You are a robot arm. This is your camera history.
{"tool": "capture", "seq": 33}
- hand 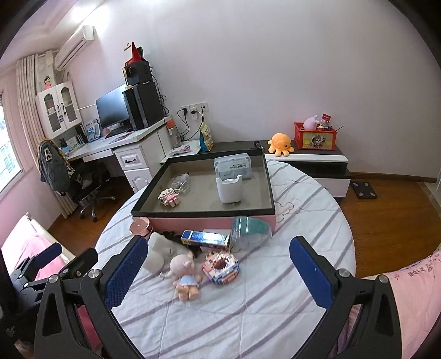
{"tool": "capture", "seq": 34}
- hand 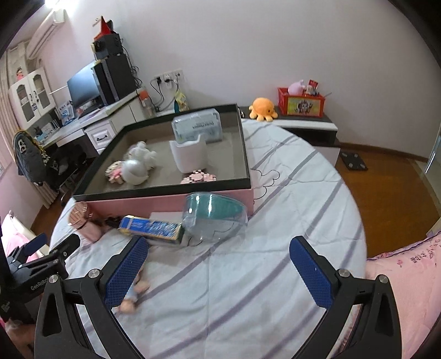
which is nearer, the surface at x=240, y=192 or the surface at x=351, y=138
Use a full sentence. Of the surface at x=351, y=138 and the surface at x=240, y=192, the one nearer the lens is the surface at x=240, y=192.
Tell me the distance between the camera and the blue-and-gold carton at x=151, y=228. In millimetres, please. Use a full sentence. The picture puts the blue-and-gold carton at x=151, y=228 at a depth of 173mm.
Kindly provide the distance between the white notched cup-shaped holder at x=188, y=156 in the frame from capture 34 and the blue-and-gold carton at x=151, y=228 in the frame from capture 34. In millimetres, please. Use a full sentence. The distance from the white notched cup-shaped holder at x=188, y=156 in the frame from capture 34 to the blue-and-gold carton at x=151, y=228 in the frame from capture 34 is 119mm.
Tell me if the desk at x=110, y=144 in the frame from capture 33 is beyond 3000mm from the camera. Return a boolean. false
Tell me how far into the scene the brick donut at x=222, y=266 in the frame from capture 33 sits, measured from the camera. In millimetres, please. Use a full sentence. The brick donut at x=222, y=266 in the frame from capture 33 sits 239mm from the camera.
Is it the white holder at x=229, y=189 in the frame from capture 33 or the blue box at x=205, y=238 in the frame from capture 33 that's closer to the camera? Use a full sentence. Looking at the white holder at x=229, y=189 in the frame from capture 33 and the blue box at x=205, y=238 in the frame from capture 33, the camera sits closer to the blue box.
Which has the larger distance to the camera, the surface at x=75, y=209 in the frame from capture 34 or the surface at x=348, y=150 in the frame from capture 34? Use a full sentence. When the surface at x=75, y=209 in the frame from capture 34 and the surface at x=348, y=150 in the frame from capture 34 are compared by camera distance, the farther is the surface at x=348, y=150 in the frame from capture 34.
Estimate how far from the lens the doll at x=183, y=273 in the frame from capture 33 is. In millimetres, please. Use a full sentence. As far as I can tell, the doll at x=183, y=273 in the frame from capture 33 is 232mm from the camera.
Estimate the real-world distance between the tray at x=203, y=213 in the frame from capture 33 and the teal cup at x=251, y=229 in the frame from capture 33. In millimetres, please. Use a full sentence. Going straight from the tray at x=203, y=213 in the frame from capture 33 to the teal cup at x=251, y=229 in the frame from capture 33 covers 85mm.
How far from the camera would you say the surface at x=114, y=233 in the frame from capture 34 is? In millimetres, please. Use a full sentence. The camera depth at the surface at x=114, y=233 in the frame from capture 34 is 214mm.
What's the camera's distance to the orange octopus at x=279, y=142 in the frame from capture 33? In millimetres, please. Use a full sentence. The estimated depth of the orange octopus at x=279, y=142 in the frame from capture 33 from the camera is 1118mm.
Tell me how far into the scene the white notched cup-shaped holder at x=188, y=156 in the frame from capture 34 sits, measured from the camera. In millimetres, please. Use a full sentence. Relative to the camera, the white notched cup-shaped holder at x=188, y=156 in the frame from capture 34 sits at a depth of 244mm.
